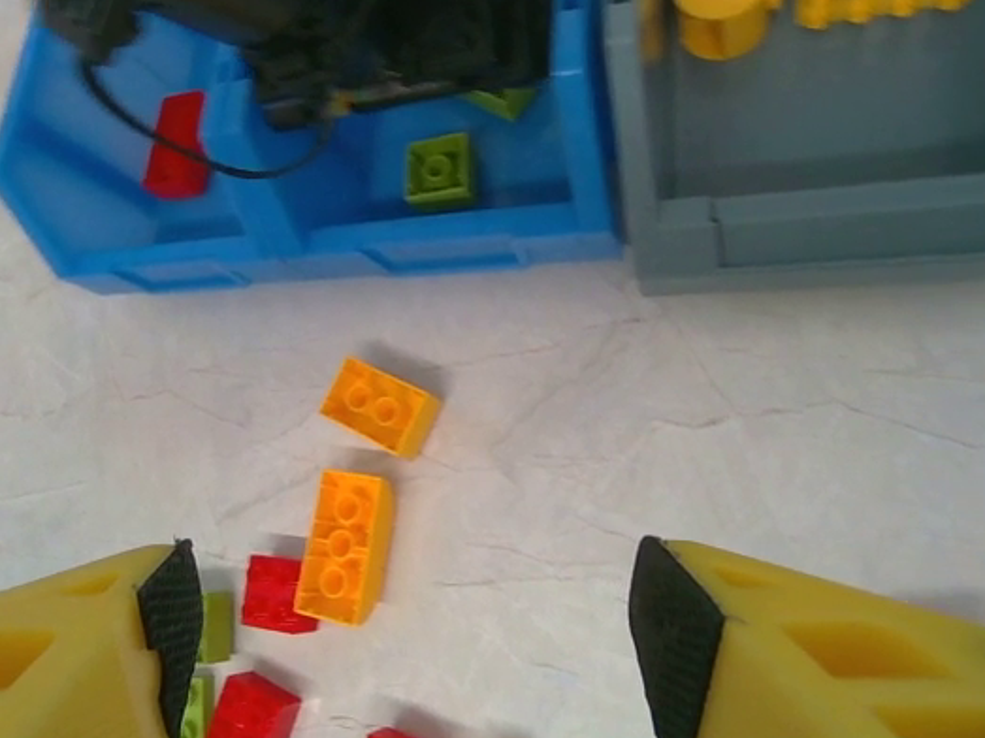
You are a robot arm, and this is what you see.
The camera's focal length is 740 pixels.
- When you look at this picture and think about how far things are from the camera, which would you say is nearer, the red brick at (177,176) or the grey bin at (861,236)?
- the grey bin
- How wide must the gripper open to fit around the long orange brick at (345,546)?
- 0.036 m
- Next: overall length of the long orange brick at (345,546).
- 0.064 m
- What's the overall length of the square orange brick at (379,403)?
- 0.051 m
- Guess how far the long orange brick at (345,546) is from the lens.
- 0.329 m
